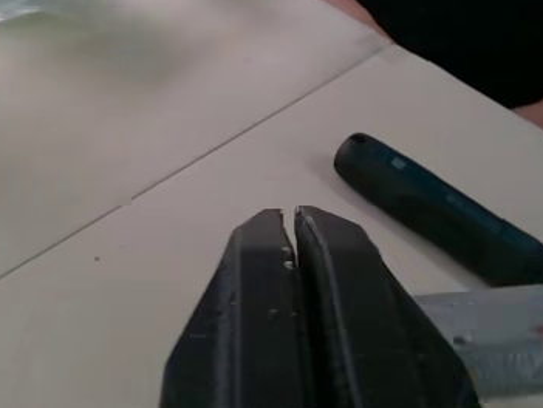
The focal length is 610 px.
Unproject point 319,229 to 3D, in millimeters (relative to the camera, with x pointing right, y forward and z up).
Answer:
(6, 80, -3)

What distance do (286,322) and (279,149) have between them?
1.023 ft

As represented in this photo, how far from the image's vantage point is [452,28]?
858mm

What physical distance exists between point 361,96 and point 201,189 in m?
0.19

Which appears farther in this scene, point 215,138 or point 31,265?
point 215,138

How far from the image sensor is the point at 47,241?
10.23 inches

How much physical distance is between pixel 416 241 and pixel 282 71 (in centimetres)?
16.5

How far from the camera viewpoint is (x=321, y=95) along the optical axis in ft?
1.45

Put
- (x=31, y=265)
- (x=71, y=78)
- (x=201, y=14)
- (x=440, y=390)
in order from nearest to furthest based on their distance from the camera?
(x=440, y=390) → (x=31, y=265) → (x=71, y=78) → (x=201, y=14)

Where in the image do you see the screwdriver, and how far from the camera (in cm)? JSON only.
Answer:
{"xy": [450, 212], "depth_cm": 36.5}

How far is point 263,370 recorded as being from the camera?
0.06 meters

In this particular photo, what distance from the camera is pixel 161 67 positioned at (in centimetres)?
39.2

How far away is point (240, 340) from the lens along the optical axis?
6.5 centimetres

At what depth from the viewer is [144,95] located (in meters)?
0.36

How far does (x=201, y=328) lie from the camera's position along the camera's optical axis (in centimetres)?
7.1

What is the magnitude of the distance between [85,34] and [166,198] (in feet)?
0.48

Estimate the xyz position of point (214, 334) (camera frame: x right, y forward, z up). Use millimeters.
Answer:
(-6, 68, -15)

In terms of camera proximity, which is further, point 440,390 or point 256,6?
point 256,6
